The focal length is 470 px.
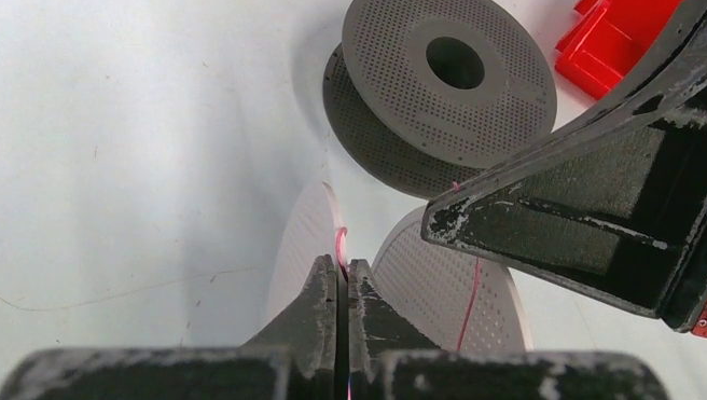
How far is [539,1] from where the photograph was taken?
0.585 metres

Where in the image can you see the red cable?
(341,240)

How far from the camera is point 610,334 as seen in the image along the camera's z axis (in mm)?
404

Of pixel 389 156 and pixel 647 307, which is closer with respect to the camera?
pixel 647 307

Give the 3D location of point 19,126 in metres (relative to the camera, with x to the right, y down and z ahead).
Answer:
(-0.236, -0.052, 0.325)

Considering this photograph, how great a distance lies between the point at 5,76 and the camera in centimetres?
33.7

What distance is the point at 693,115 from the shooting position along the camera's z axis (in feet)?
0.443

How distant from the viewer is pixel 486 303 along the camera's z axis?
176mm

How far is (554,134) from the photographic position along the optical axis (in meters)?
0.168

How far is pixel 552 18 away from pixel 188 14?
16.94 inches

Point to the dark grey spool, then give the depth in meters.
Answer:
(441, 83), 0.377 meters

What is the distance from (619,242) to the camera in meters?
0.155

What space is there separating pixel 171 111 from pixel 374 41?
17.0 cm

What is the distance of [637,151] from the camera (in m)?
0.147

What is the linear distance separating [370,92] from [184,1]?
20.0 cm

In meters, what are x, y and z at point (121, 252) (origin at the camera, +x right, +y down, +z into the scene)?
(-0.157, 0.036, 0.310)

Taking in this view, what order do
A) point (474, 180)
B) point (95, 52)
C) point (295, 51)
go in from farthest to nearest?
point (295, 51)
point (95, 52)
point (474, 180)

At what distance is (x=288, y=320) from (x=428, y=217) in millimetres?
86

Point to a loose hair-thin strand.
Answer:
[107,299]

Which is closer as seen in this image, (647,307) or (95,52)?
(647,307)
